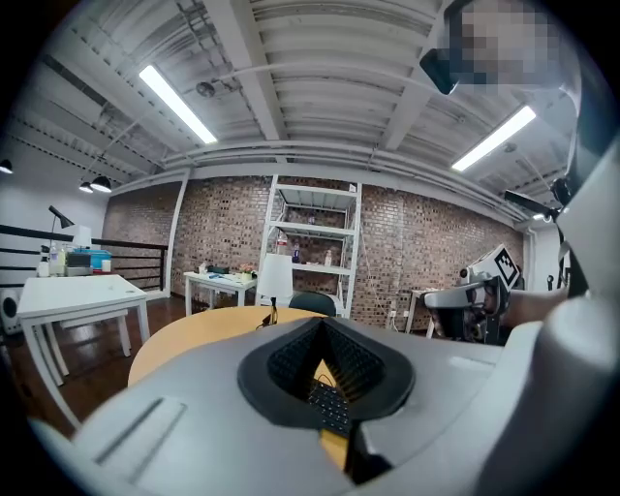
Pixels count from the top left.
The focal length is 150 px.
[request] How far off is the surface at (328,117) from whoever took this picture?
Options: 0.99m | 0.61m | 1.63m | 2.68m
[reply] 1.63m
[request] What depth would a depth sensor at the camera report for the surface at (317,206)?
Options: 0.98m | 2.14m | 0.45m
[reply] 2.14m
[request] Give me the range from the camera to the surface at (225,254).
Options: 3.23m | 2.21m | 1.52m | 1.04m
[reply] 2.21m
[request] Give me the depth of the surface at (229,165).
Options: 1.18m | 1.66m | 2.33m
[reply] 2.33m
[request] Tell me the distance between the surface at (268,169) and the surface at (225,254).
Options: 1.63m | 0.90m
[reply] 1.63m
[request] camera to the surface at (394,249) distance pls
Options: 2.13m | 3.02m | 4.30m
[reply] 2.13m
